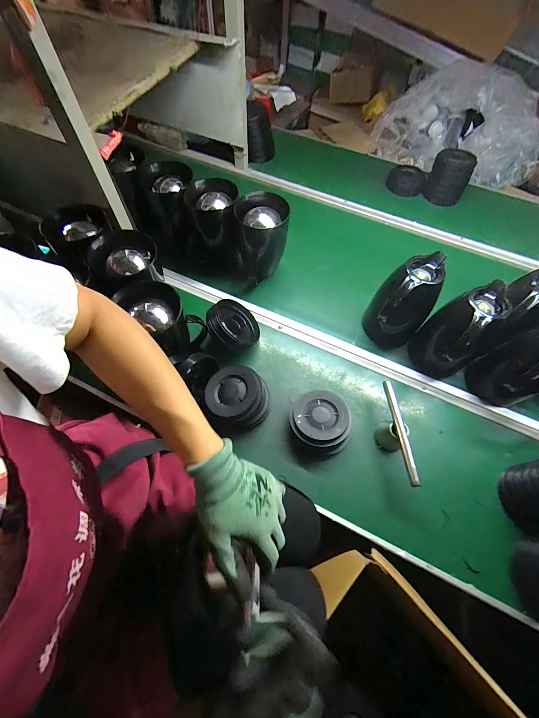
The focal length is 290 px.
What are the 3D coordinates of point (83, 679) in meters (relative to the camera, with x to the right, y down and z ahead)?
(-0.234, 0.403, 0.364)

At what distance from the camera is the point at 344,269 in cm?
83.9

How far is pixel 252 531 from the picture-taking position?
0.308m

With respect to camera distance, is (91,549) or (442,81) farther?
(442,81)

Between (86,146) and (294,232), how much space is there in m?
0.535

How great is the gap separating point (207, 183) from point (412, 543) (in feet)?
2.920

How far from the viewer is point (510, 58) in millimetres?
1484

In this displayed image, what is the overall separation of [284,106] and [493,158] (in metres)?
0.939

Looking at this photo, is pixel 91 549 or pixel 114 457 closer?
pixel 91 549

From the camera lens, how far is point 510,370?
0.596m

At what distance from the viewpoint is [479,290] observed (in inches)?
22.43

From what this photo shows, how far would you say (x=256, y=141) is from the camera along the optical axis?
3.438 ft

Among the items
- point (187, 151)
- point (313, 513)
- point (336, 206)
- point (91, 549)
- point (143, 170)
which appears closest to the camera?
point (91, 549)

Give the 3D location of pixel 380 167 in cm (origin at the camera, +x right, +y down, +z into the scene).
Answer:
(39.6, -68.1, 103.0)

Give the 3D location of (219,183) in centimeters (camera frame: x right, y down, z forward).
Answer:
(-12.0, -42.4, 69.8)

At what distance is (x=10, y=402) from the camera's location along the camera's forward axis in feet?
0.842

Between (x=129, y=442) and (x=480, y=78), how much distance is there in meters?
1.951

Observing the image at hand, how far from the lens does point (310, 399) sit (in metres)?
0.604

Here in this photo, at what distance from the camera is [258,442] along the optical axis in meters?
0.595

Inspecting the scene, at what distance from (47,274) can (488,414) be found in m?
0.812

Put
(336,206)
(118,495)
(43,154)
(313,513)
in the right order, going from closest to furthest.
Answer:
(118,495) → (313,513) → (43,154) → (336,206)

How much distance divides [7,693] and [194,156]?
1298 mm

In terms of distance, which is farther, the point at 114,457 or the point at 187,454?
the point at 114,457
